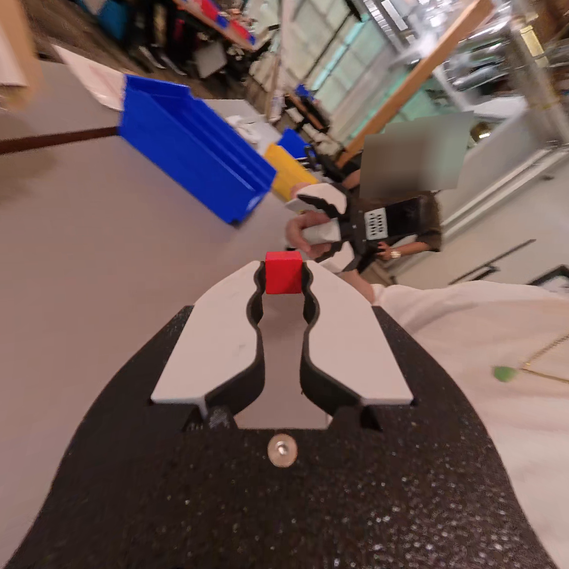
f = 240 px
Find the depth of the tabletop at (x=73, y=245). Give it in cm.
29.0 centimeters
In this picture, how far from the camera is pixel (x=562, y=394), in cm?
26.2 centimeters
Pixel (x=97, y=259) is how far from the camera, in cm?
30.0 centimeters
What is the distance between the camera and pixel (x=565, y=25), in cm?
256.9 centimeters
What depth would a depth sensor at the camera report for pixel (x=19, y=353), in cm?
20.8 centimeters
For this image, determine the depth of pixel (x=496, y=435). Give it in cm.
26.3 centimeters
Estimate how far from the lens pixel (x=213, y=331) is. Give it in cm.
8.2 centimeters
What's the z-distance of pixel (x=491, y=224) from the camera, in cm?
331.5 centimeters
